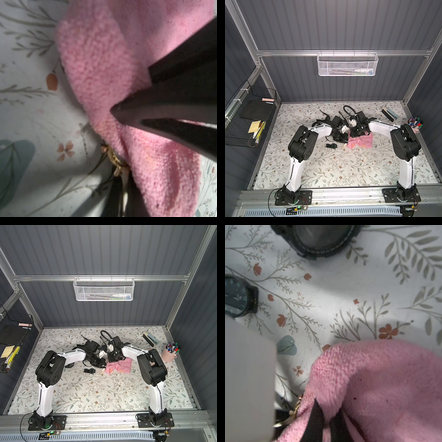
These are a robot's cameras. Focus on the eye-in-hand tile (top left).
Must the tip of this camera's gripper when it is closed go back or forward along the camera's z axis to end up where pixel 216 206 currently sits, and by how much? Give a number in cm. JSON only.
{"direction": "forward", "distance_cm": 13.9}

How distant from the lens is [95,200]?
9.0cm

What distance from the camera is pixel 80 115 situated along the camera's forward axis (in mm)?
79

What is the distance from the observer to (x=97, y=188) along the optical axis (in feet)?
0.293

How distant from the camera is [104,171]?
0.091 metres

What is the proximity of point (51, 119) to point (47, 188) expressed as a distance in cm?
3.7

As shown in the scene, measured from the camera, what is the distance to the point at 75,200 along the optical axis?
0.270ft

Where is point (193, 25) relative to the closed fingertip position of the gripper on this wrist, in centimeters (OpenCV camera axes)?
(7.1, -12.7, 1.5)

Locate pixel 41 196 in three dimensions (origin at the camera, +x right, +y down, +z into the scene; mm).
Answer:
(-37, 46, 73)

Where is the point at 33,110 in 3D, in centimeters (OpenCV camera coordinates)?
(-3.8, 0.1, 6.7)

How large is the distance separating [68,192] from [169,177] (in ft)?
0.217

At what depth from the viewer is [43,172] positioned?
72 mm

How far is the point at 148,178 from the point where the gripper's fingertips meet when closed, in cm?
2.8

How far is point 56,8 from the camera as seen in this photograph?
0.222 feet

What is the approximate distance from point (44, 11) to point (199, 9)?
136 millimetres

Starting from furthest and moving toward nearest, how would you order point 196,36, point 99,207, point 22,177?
point 99,207 → point 22,177 → point 196,36

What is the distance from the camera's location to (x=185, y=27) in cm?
10.6

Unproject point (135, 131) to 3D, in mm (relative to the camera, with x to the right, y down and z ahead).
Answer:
(17, 13, 71)

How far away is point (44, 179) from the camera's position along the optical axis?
2.86 inches

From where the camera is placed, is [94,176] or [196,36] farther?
[94,176]

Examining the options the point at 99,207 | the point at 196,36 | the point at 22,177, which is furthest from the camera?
the point at 99,207

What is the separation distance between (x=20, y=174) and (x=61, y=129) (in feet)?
0.089

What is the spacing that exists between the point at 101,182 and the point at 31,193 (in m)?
0.042

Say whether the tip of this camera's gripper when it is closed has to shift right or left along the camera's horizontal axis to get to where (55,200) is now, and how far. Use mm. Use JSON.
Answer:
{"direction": "left", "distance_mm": 43}

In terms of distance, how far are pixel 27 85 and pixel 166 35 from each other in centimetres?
10.5

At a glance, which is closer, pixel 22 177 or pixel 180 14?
pixel 22 177
